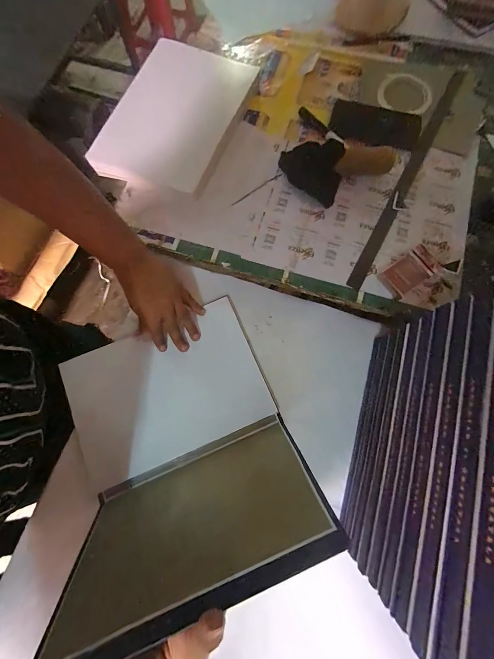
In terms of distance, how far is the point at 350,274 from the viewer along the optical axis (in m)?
0.449

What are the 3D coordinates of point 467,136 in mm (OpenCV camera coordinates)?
(404, -353, 507)

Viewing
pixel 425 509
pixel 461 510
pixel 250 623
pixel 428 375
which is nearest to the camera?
pixel 461 510

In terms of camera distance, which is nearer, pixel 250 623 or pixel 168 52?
pixel 250 623

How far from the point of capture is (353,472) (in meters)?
0.393

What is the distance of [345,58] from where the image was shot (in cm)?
55.2

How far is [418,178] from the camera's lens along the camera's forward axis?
490mm

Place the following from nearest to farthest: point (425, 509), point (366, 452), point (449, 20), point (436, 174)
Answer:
point (425, 509) → point (366, 452) → point (436, 174) → point (449, 20)

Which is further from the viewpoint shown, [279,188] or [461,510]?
[279,188]

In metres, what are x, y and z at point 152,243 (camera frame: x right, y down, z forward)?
(-0.162, -0.148, 0.475)

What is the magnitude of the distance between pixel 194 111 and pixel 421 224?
44.9 cm

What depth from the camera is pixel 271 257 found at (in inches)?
18.09

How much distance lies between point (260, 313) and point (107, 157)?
0.399m

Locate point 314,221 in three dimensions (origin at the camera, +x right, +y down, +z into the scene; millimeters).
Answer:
(116, -186, 476)

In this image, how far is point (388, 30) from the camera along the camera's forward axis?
0.550 meters

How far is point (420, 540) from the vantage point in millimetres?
240

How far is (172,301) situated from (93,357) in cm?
16.6

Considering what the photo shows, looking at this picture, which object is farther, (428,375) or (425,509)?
(428,375)

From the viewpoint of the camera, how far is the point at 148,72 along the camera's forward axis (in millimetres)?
516

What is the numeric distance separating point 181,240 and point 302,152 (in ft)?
0.848

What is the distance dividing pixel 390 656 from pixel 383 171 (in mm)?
732

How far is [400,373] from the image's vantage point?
360mm

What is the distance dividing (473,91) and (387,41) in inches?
7.69
